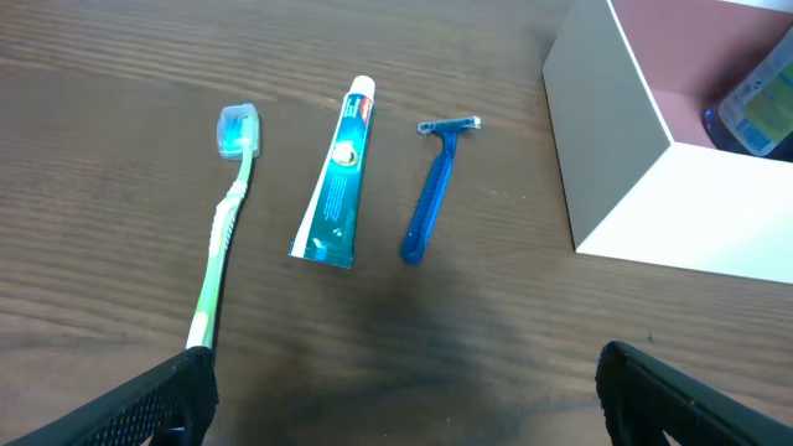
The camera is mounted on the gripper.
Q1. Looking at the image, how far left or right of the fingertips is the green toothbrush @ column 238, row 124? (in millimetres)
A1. 102 left

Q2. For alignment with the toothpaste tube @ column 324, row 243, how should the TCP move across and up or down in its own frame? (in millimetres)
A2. 40 left and 34 down

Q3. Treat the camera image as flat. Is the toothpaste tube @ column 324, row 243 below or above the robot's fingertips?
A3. above

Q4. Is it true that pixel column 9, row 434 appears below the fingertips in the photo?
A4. yes

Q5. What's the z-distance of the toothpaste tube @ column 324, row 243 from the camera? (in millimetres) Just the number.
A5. 219

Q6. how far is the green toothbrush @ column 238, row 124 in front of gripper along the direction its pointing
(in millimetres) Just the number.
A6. 187

